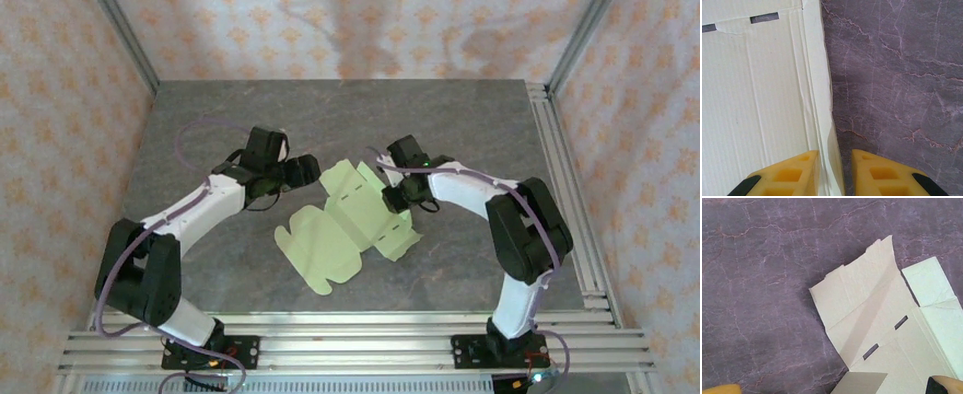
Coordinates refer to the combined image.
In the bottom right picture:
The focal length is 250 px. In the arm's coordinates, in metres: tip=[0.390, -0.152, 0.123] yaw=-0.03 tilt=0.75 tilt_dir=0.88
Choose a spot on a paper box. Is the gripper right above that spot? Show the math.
Paper box: pixel (898, 353)
Spot straight below the gripper: (762, 358)
Error right in the image ≈ 0.132 m
Error up in the image ≈ -0.004 m
Image right, in the arm's axes = (cos(yaw), sin(yaw)) = (cos(-0.03), sin(-0.03)) = (1.000, -0.030)
Image up, in the arm's axes = (-sin(yaw), cos(yaw)) = (0.030, 1.000)
Move = error right × image right + error up × image up = 0.132 × (1.000, -0.030) + (-0.004) × (0.030, 1.000) = (0.132, -0.008) m
Target = tip + move = (0.390, -0.152) + (0.132, -0.008) = (0.522, -0.160) m
Distance to move = √(0.132² + (-0.008)²) = 0.132 m
Lined up (within 0.02 m)? 0.132 ≥ 0.02, so no
